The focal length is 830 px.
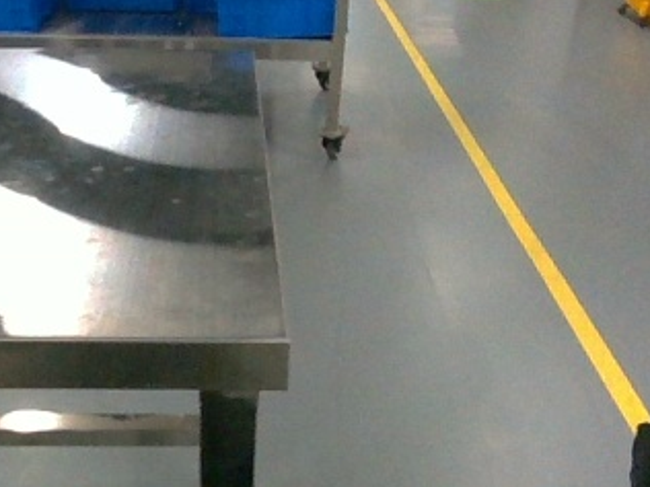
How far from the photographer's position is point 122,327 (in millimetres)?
485

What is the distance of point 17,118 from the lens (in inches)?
31.60

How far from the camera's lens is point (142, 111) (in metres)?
0.840

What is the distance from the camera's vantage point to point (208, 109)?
849 millimetres

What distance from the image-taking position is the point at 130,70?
958 mm

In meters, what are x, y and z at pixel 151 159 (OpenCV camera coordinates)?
(-0.155, -0.075, 0.726)

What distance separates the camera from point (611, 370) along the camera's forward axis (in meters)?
1.854

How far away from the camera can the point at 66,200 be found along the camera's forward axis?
64.1 cm

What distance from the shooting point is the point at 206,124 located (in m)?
0.811

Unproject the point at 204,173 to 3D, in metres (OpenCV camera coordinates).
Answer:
(-0.103, -0.060, 0.703)

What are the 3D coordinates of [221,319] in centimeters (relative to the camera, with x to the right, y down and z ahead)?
(-6.4, 4.7, 50.2)

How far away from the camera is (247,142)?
0.774 m
